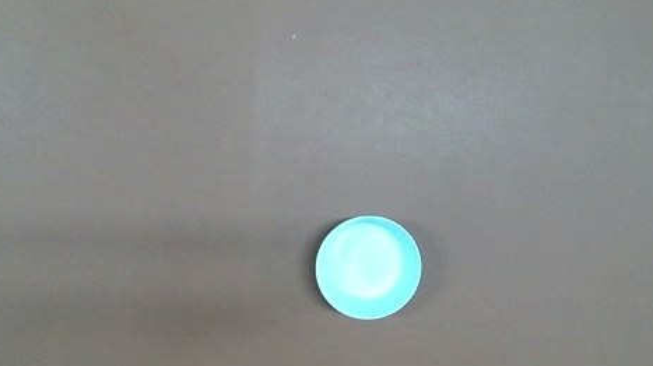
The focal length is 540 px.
| the blue bowl near (x=369, y=256) width (real) | 12cm |
